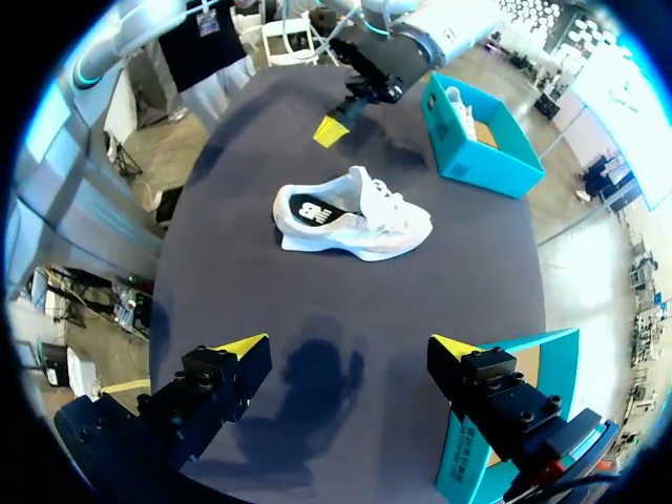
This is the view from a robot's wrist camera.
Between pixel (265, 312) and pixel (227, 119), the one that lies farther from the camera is pixel (227, 119).
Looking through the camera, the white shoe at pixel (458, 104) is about 18.9 in away.
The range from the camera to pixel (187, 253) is 14.7 in.
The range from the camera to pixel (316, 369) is 13.5 in.
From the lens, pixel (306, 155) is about 18.7 in away.
